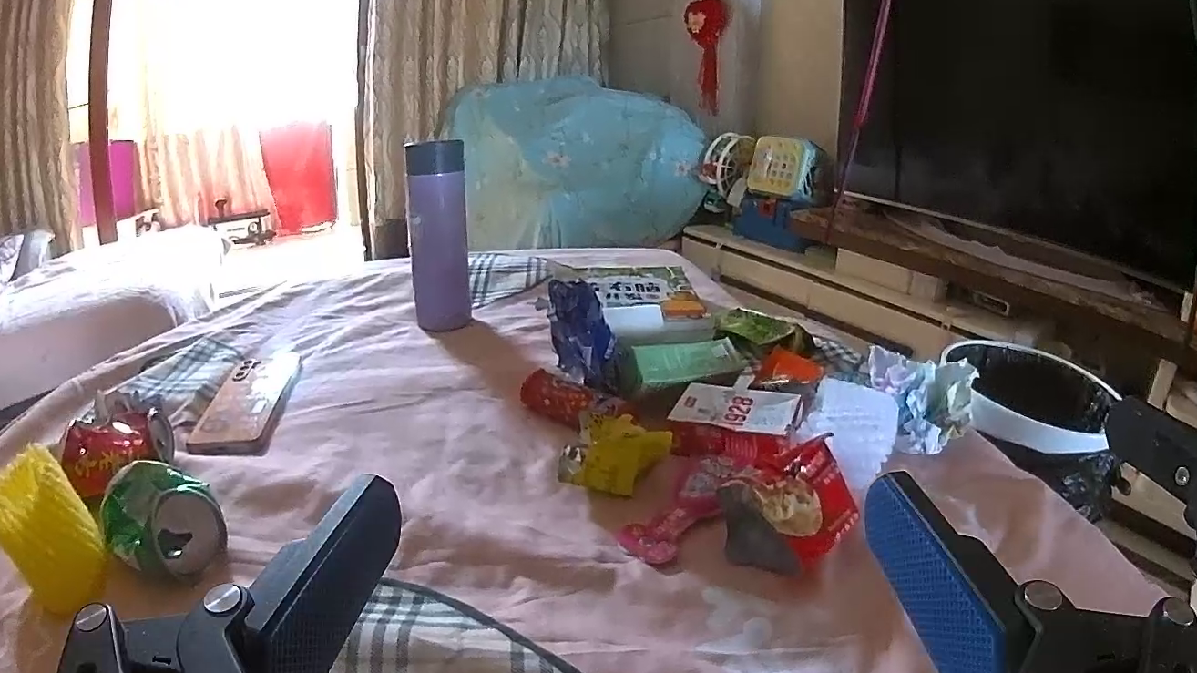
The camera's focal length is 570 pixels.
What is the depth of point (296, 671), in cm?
6.1
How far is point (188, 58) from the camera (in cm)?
222.1
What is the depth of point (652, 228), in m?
1.904
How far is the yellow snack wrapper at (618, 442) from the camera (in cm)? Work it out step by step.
True size ≈ 5.6 cm
Edges: (604, 492), (627, 415)
Apparent size = √((627 - 604)² + (492 - 415)²) = 80 px
Distance = focal length · true size / apparent size = 570 · 5.6 / 80 = 39.9 cm
